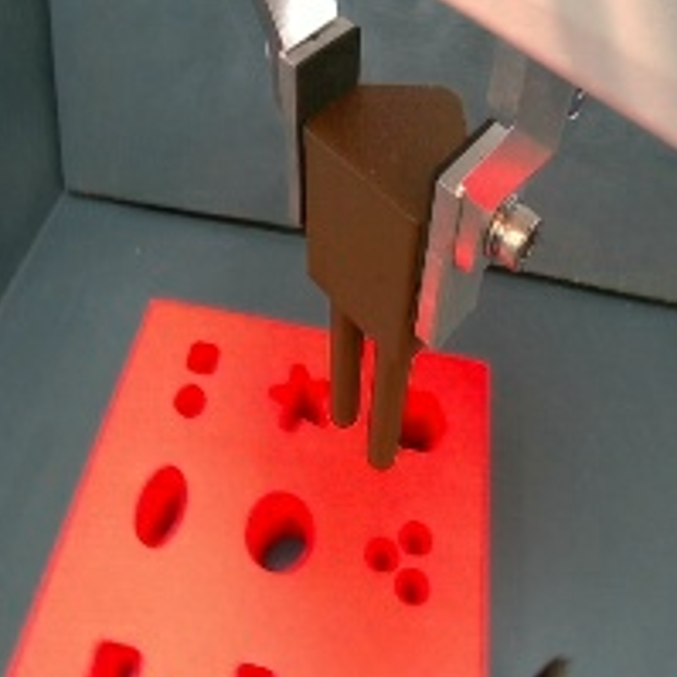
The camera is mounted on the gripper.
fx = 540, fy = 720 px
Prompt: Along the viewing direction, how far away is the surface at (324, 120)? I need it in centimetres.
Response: roughly 13.3 centimetres

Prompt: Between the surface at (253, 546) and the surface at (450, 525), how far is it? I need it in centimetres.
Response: roughly 11.2 centimetres

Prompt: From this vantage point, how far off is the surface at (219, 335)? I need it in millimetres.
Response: roughly 351 millimetres

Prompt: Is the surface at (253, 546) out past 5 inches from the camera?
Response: yes

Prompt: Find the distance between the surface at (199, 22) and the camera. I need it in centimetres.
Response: roughly 44.3 centimetres

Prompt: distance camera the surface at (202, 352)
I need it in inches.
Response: roughly 13.9 inches

